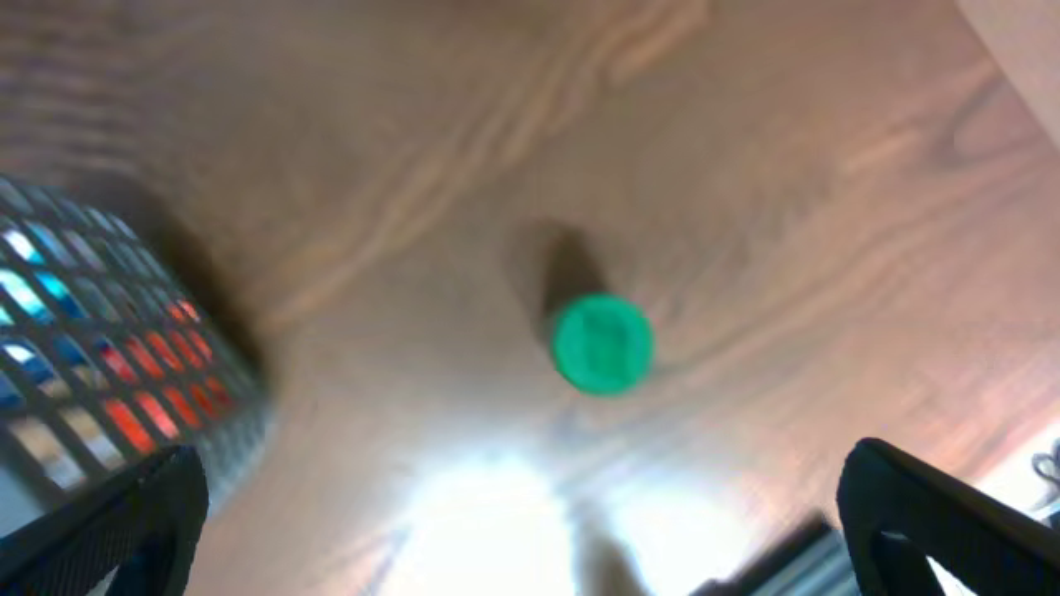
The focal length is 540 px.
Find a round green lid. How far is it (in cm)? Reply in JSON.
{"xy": [602, 331], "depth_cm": 34.4}
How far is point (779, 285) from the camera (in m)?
0.437
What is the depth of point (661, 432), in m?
0.433
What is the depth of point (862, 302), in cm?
44.1
